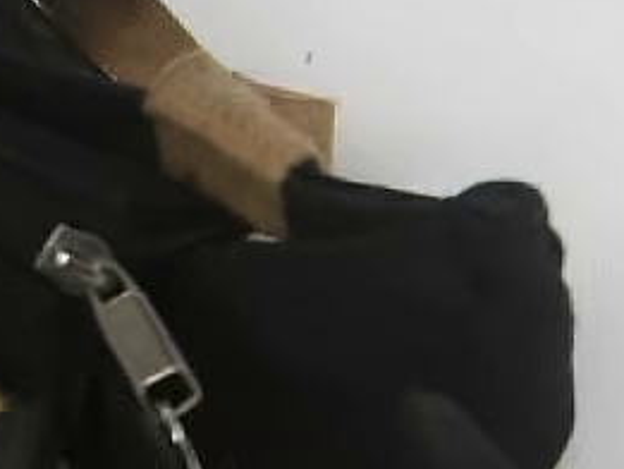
From the lens, pixel (577, 218) is about 33.8 centimeters away.
The distance between the lens and pixel (295, 68) is 36.2 centimeters.
Of pixel (450, 431) and pixel (448, 118), the one farther from the camera is pixel (448, 118).
When pixel (424, 94) and pixel (316, 247) are compared by distance to the camera, the closer is pixel (316, 247).
Pixel (96, 161) is at a depth of 16.8 centimeters.
Between pixel (295, 68) and pixel (577, 218), the distance is 9.6 centimeters.
From pixel (424, 94) to pixel (96, 161) it is 20.1 centimeters.
